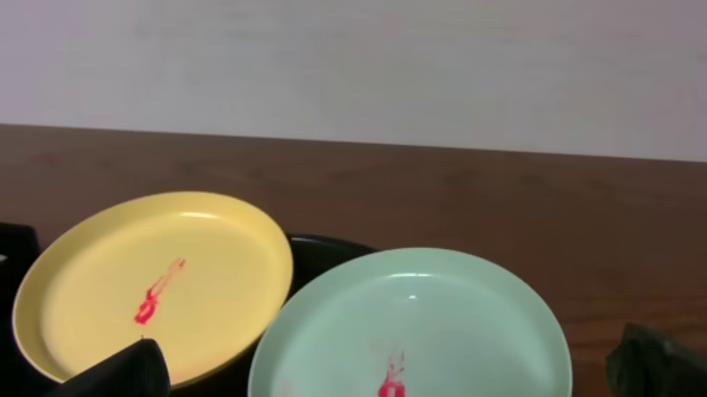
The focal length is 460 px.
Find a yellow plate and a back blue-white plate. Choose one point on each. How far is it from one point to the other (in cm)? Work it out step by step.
Yellow plate: at (158, 282), depth ≈ 34.4 cm
Back blue-white plate: at (410, 352), depth ≈ 28.8 cm
Offset across the image ≈ 18.9 cm
Depth offset = 34.4 − 28.8 = 5.6 cm
Total distance = √(offset across the image² + depth offset²) = √(18.9² + 5.6²) = 19.7 cm
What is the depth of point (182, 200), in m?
0.39
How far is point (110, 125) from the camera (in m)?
0.67
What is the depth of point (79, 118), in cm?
67.4
